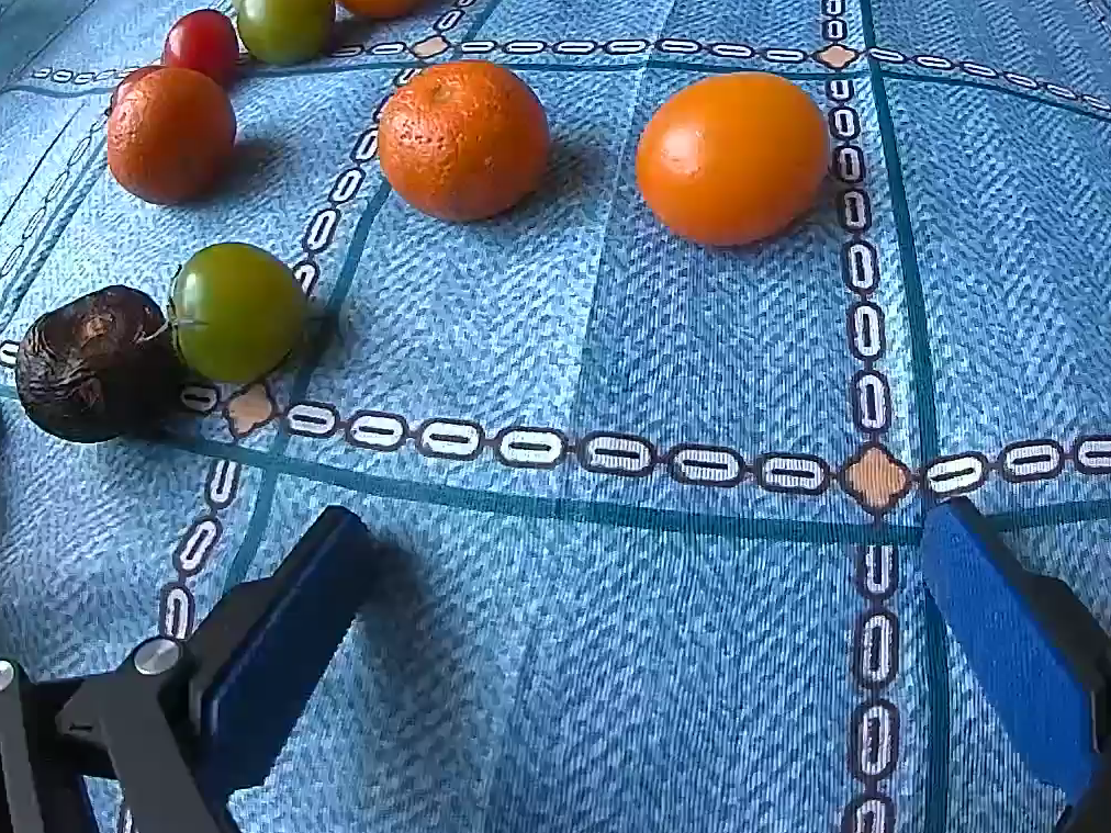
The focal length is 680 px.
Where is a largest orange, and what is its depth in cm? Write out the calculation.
Position in the image: (734, 156)
Endpoints: (635, 168), (827, 151)
Size in pixels = sqrt((827 - 635)^2 + (168 - 151)^2) = 193 px
Physical size ≈ 3.9 cm
Distance = focal length * physical size / size in pixels = 680 * 3.9 / 193 = 13.7 cm
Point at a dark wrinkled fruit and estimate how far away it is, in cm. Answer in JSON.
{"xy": [100, 369], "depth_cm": 10.3}
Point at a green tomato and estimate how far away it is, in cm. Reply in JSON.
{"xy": [234, 294], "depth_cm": 11.4}
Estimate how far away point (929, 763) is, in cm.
8.4
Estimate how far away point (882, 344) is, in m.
0.132
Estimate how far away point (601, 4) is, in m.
0.210
